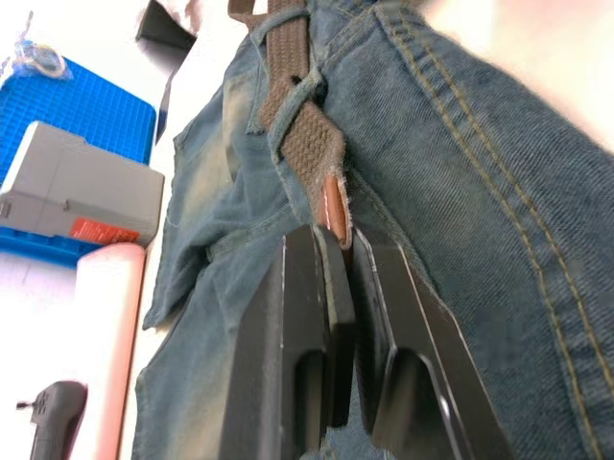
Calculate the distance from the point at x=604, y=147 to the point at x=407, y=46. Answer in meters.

0.08

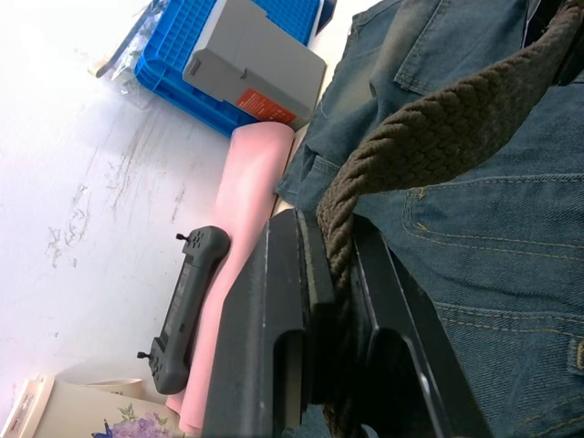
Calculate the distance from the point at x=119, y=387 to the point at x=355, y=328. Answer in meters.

0.50

